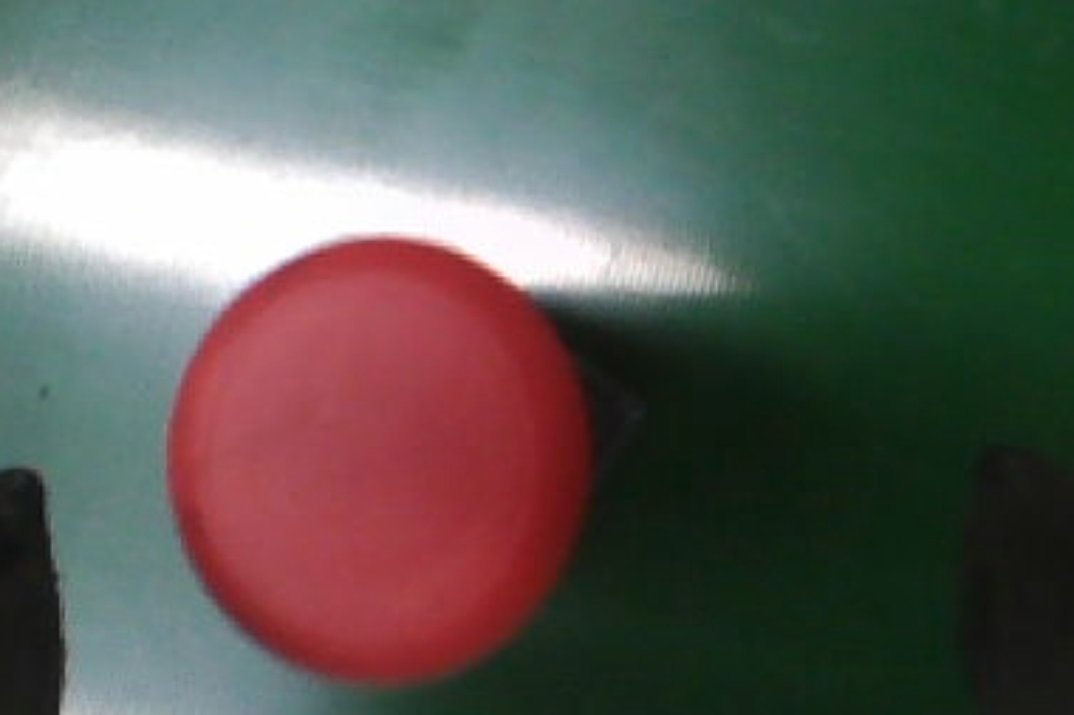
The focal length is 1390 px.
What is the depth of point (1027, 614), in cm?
10.4
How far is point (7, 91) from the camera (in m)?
0.209
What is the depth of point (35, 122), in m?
0.208
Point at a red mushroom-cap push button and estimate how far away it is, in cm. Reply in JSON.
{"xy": [380, 459], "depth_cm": 11.9}
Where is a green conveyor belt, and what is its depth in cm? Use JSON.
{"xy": [739, 52], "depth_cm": 19.8}
